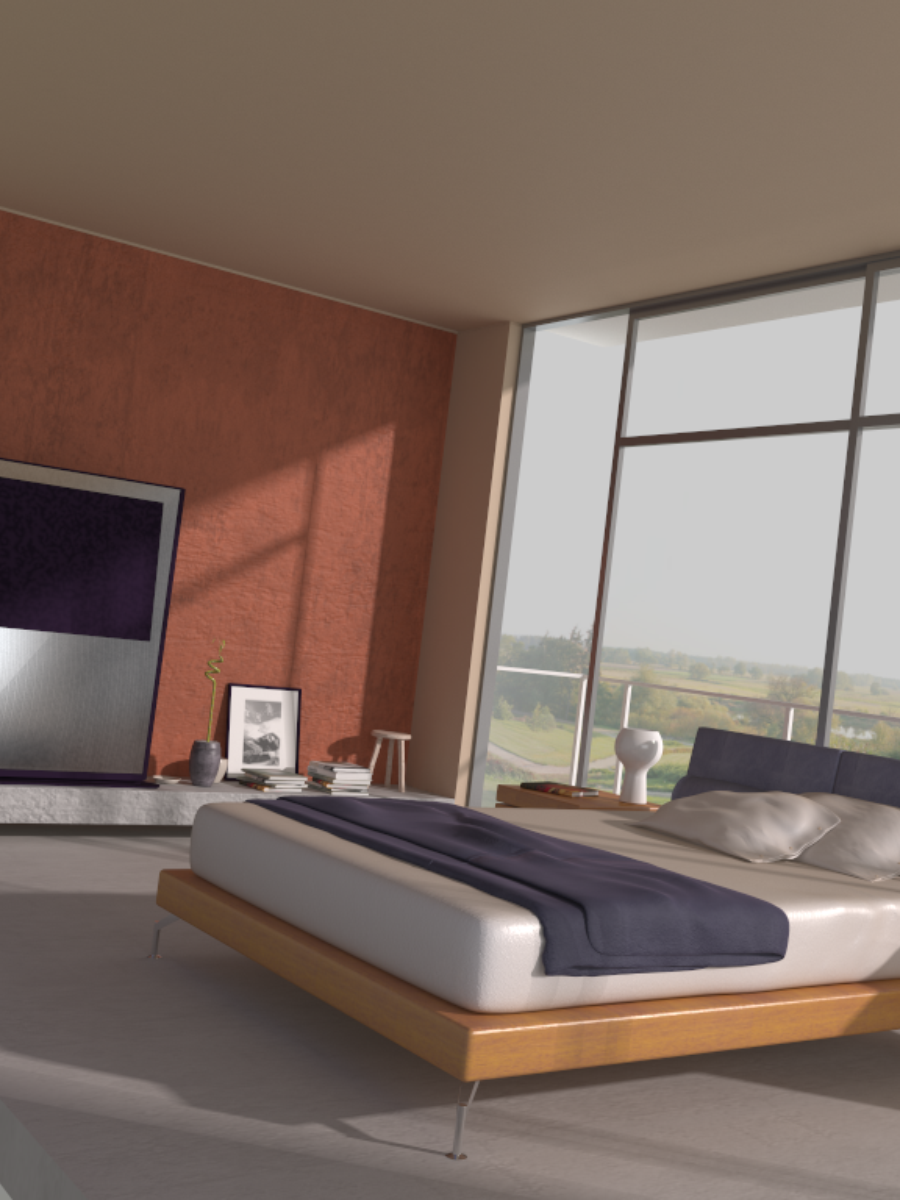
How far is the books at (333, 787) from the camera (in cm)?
800.6
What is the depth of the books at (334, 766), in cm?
801.0
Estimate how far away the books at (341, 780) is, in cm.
800.3
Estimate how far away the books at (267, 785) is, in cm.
777.3
